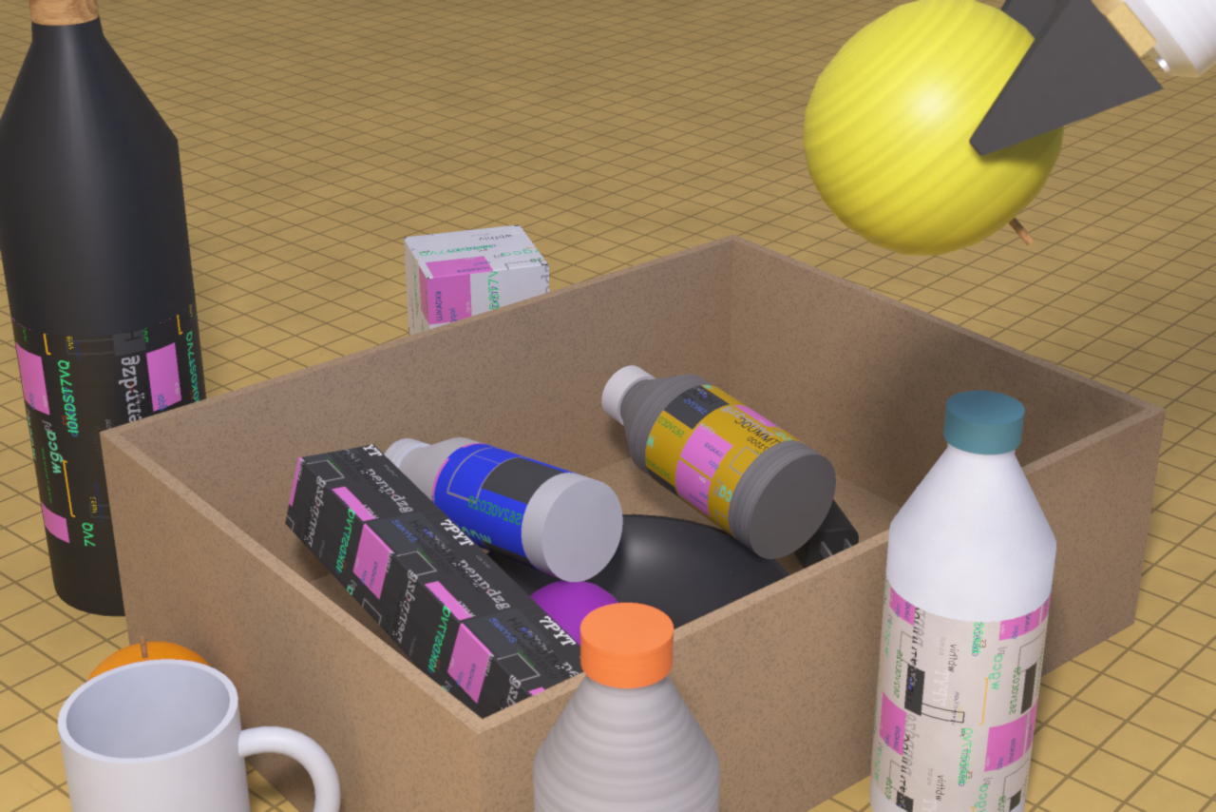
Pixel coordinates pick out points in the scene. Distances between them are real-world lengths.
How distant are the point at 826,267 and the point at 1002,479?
653mm

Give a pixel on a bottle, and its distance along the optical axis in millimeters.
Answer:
[963, 624], 712 millimeters

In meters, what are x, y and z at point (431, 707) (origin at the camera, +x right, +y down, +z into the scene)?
(-0.064, 0.109, 0.658)

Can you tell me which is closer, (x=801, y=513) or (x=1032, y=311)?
(x=801, y=513)

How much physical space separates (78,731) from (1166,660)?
510 millimetres

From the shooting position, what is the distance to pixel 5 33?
1.95 meters

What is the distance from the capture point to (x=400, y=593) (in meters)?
0.79

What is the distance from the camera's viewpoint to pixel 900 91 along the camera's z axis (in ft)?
1.58

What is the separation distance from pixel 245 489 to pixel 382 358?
0.10 meters

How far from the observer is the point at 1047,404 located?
2.990 ft

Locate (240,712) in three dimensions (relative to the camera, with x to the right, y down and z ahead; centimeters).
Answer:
(-16.2, 13.5, 80.6)

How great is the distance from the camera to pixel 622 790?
0.58 meters

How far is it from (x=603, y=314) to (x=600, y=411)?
0.196 ft

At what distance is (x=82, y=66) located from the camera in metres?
0.82

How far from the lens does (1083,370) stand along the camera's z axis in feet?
3.88

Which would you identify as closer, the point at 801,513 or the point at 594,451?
the point at 801,513

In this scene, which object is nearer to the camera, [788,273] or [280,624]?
[280,624]

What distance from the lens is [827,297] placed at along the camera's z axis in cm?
101.4
